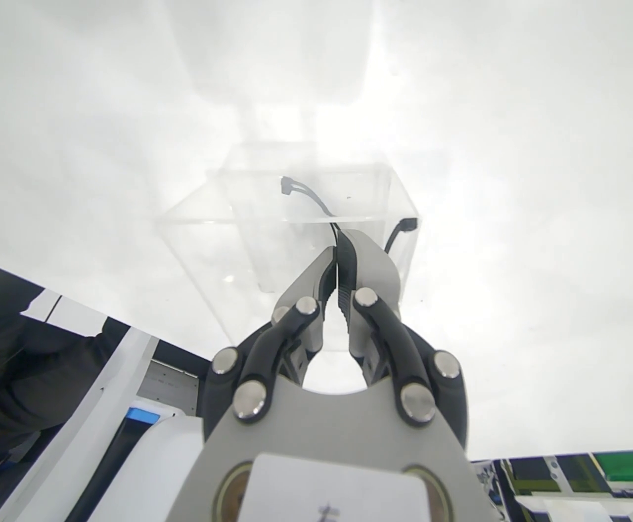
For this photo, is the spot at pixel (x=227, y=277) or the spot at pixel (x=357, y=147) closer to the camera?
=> The spot at pixel (x=357, y=147).
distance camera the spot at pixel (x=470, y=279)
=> 152 mm.
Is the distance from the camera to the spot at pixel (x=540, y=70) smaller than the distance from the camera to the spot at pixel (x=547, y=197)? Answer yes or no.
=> Yes.
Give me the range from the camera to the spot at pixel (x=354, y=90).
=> 90 mm.
